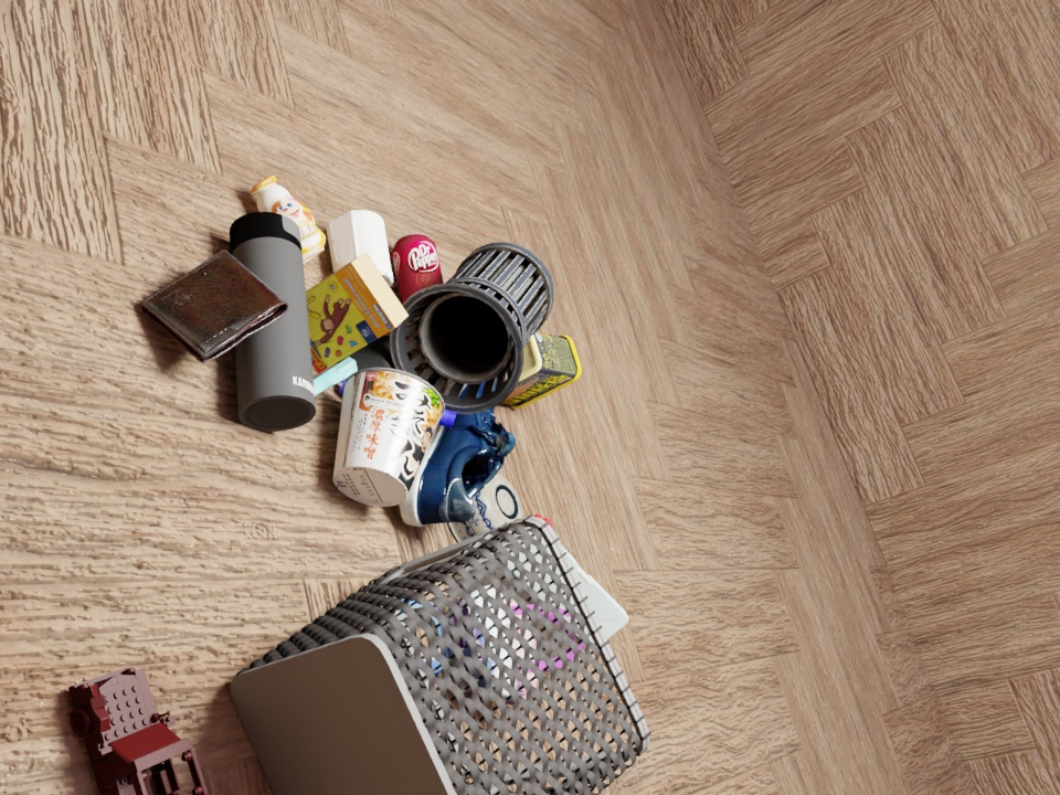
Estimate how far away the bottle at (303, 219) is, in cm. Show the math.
Edge pixels: (259, 181), (322, 252)
Real span across the view ≈ 11.4 cm
Span in pixels = √((322 - 259)² + (252 - 181)²) = 95 px
Focal length ≈ 1010 px
Depth = focal length · real span / span in pixels = 1010 · 11.4 / 95 = 121.2 cm
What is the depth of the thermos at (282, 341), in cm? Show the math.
Edge pixels: (268, 212), (277, 431)
Real span across the view ≈ 24.3 cm
Span in pixels = √((277 - 268)² + (431 - 212)²) = 219 px
Depth = focal length · real span / span in pixels = 1010 · 24.3 / 219 = 112.1 cm
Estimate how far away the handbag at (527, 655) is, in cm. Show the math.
Edge pixels: (468, 673), (565, 606)
Real span across the view ≈ 13.9 cm
Span in pixels = √((565 - 468)² + (673 - 606)²) = 118 px
Depth = focal length · real span / span in pixels = 1010 · 13.9 / 118 = 119.0 cm
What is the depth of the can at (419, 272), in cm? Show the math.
Edge pixels: (405, 235), (405, 302)
Real span across the view ≈ 9.3 cm
Span in pixels = 302 - 235 = 67 px
Depth = focal length · real span / span in pixels = 1010 · 9.3 / 67 = 140.2 cm
